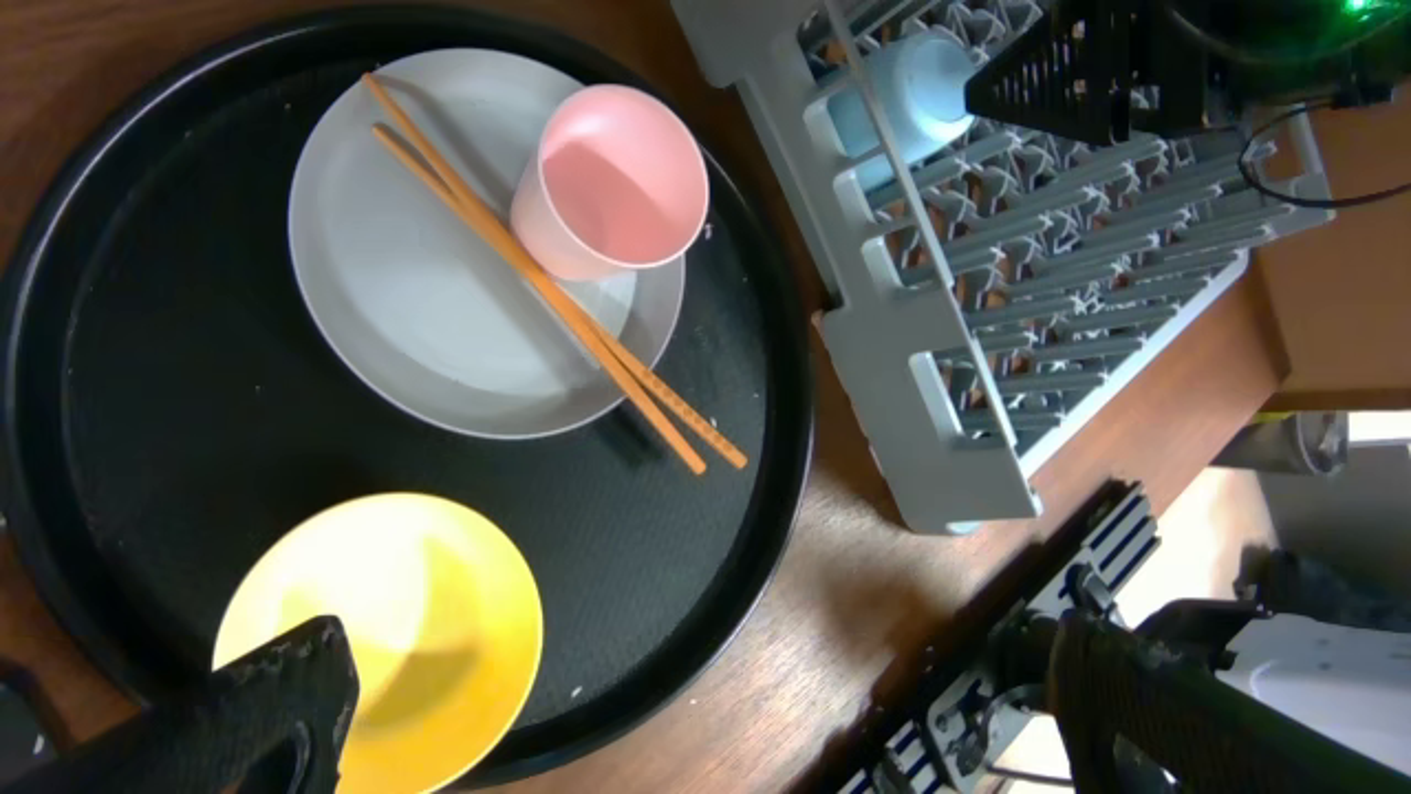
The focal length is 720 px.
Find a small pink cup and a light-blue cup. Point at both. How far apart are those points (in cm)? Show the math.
Small pink cup: pixel (609, 206), depth: about 34.6 cm
Light-blue cup: pixel (918, 67), depth: about 36.6 cm
Difference in the image plane: about 17.4 cm
Depth difference = 36.6 - 34.6 = 2.0 cm
Total distance = sqrt(difference in the image plane^2 + depth difference^2) = sqrt(17.4^2 + 2.0^2) = 17.5 cm
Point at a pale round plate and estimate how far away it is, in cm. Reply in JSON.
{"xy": [444, 331], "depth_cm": 34.1}
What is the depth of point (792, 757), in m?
0.43
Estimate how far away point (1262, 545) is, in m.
2.21
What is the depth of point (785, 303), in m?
0.42
